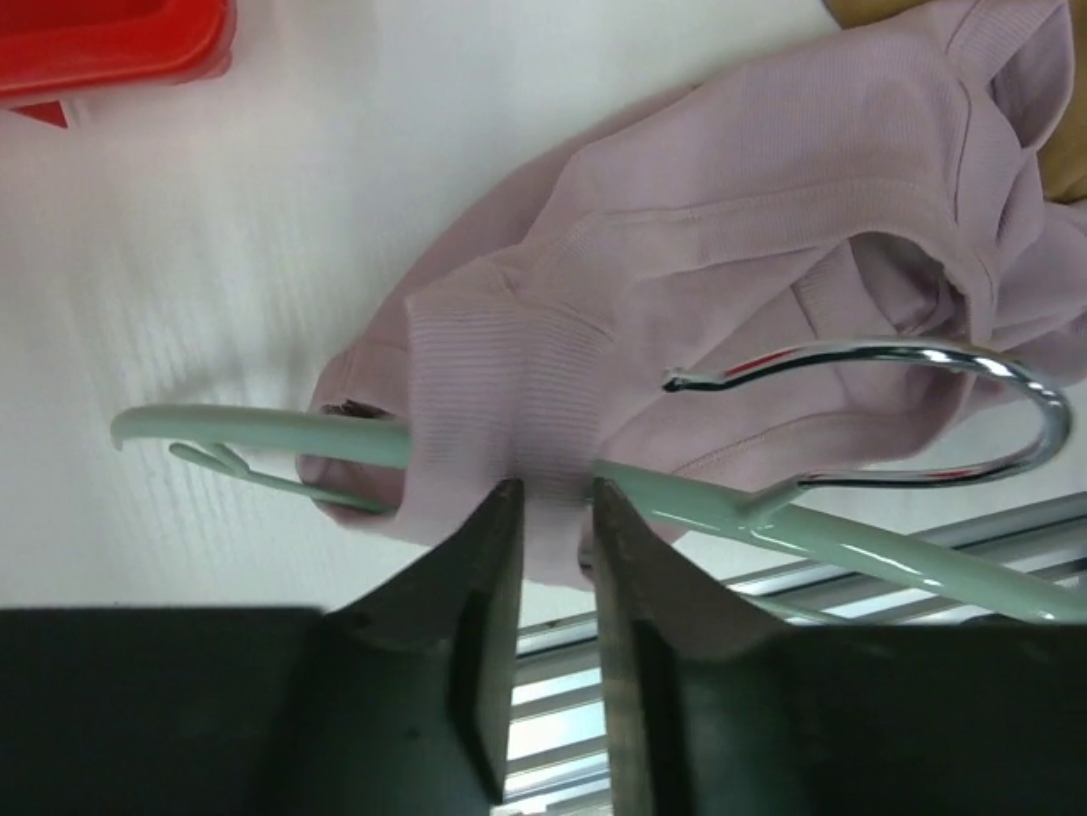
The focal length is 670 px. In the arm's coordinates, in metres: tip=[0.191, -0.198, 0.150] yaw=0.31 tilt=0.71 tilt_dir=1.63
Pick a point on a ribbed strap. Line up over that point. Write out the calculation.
Ribbed strap: at (501, 391)
Spot straight below the gripper: (551, 486)
Offset right in the picture ≈ -0.010 m
Offset up in the picture ≈ 0.021 m
Picture right, in the arm's axes = (cos(yaw), sin(yaw)) = (cos(0.31), sin(0.31)) = (0.952, 0.305)
Picture up, in the arm's axes = (-sin(yaw), cos(yaw)) = (-0.305, 0.952)
Move = offset right × picture right + offset up × picture up = -0.010 × (0.952, 0.305) + 0.021 × (-0.305, 0.952) = (-0.016, 0.017) m
Goal = tip + move = (0.191, -0.198) + (-0.016, 0.017) = (0.175, -0.181) m
Length of the move = √((-0.016)² + 0.017²) = 0.023 m
Lined up before the move (within 0.02 m)? 0.023 ≥ 0.02, so no
